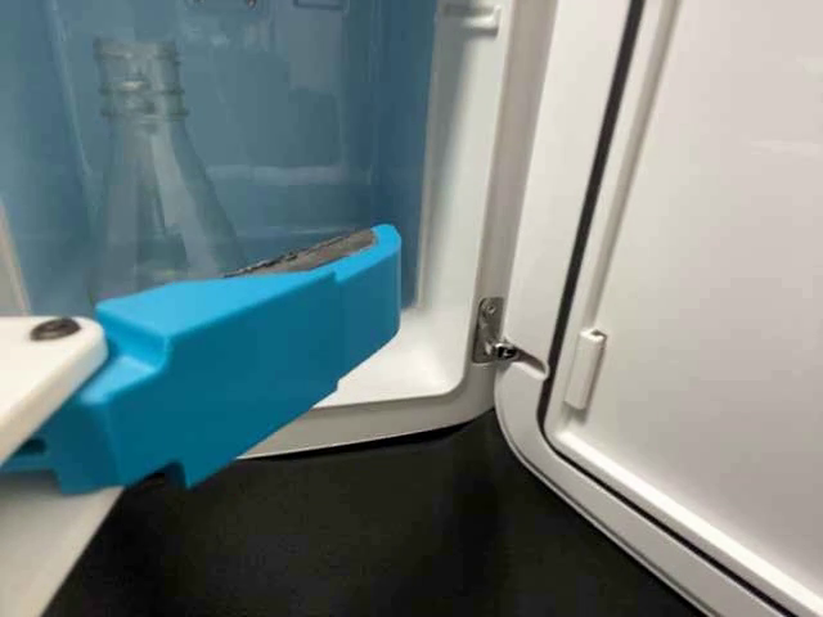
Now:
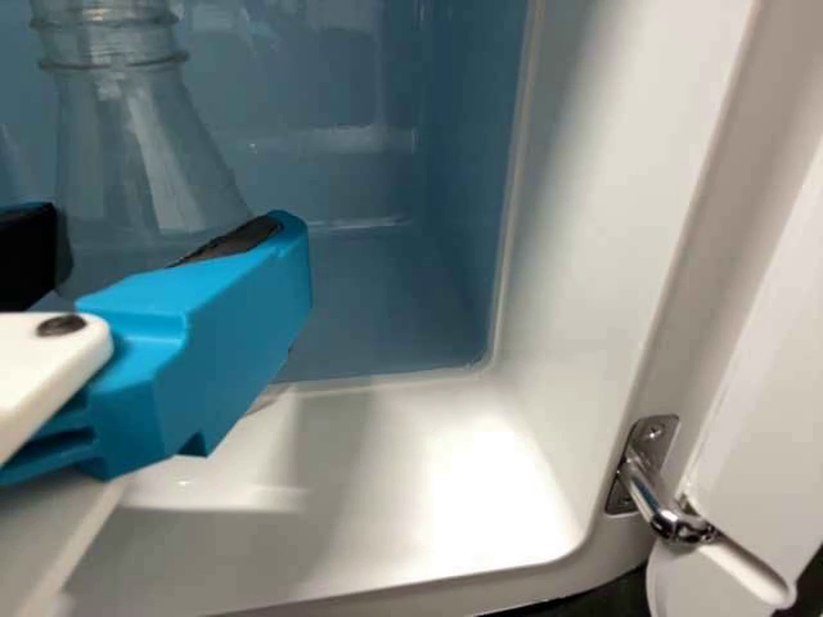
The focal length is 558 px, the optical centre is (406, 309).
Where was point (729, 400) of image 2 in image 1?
[516, 278]
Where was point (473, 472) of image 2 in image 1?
[403, 359]
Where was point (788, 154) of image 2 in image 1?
[522, 159]
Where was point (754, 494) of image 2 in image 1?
[528, 322]
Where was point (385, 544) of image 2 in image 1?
[349, 389]
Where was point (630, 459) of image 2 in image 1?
[482, 325]
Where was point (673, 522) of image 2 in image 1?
[499, 347]
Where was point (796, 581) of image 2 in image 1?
[547, 361]
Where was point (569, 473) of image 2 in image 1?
[454, 346]
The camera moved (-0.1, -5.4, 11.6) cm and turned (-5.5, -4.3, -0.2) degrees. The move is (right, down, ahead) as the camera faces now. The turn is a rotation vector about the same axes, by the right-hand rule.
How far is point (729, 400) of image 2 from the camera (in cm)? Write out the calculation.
In image 1: (516, 278)
Lens distortion: small
Without the rotation = (516, 278) rotated by (5.5, 4.3, 0.2) degrees = (562, 223)
Disparity in y = 223 - 400 = -177 px
Pixels from centre = 223 - 309 = -86 px
Depth = (focal length * move down - pixels from centre * move ahead) / disparity = (558 * (-5.4) - (-86) * 11.6) / (-177) = (-3013.2 - (-997.6)) / (-177) = -2015.6 / (-177) = 11.4 cm
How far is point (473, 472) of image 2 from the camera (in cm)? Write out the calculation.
In image 1: (403, 359)
Lens distortion: small
Without the rotation = (403, 359) rotated by (5.5, 4.3, 0.2) degrees = (445, 305)
Disparity in y = 305 - 472 = -167 px
Pixels from centre = 305 - 309 = -4 px
Depth = (focal length * move down - pixels from centre * move ahead) / disparity = (558 * (-5.4) - (-4) * 11.6) / (-167) = (-3013.2 - (-46.4)) / (-167) = -2966.8 / (-167) = 17.8 cm
